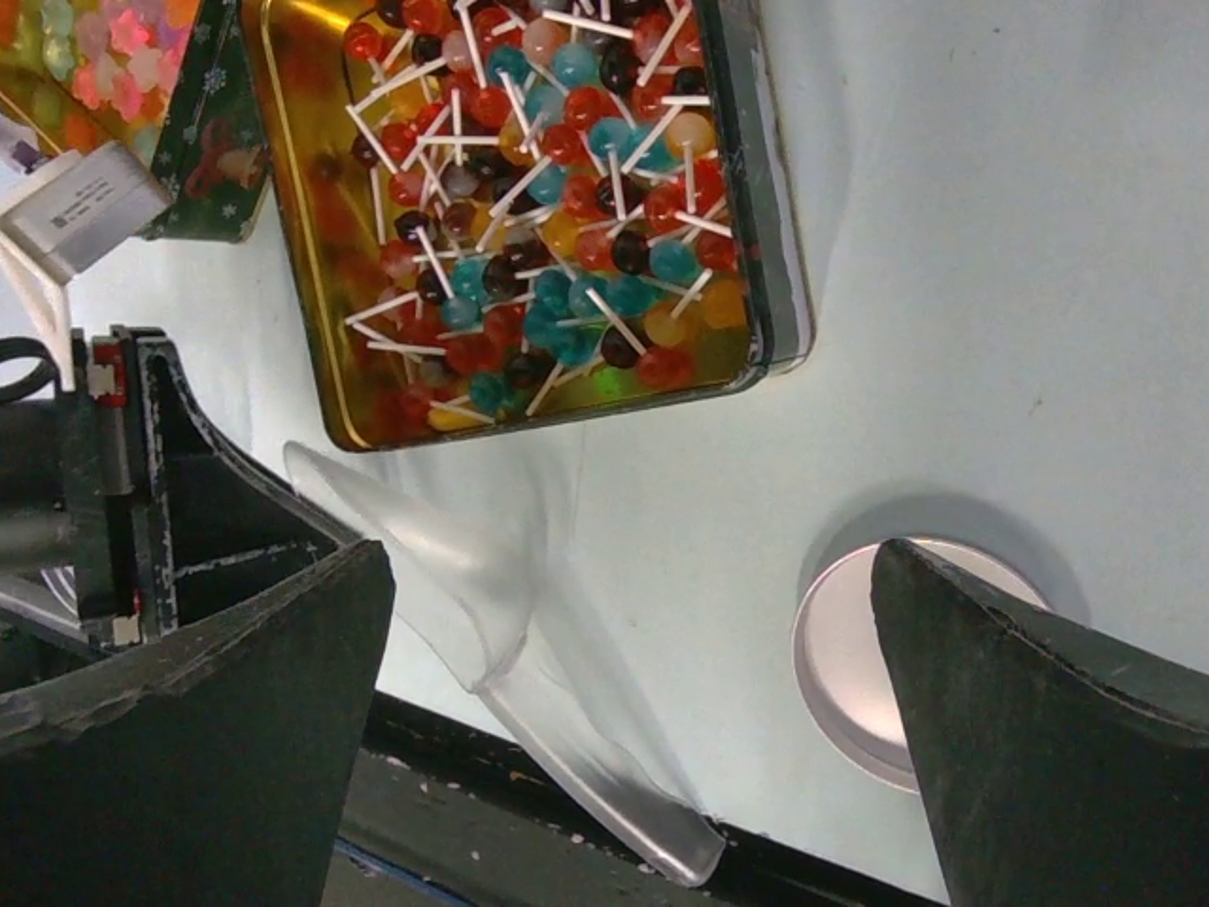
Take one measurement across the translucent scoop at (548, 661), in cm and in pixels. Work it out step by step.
Real size ≈ 20.7 cm
Edges: (386, 484), (720, 849)
Apparent size = √((720 - 386)² + (849 - 484)²) = 495 px
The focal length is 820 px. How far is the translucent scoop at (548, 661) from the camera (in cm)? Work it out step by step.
Distance = focal length · real size / apparent size = 820 · 20.7 / 495 = 34.3 cm
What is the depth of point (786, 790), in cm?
29.7
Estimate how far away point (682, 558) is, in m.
0.301
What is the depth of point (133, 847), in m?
0.074
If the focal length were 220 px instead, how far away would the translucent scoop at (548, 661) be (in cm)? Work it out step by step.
Distance = focal length · real size / apparent size = 220 · 20.7 / 495 = 9.2 cm
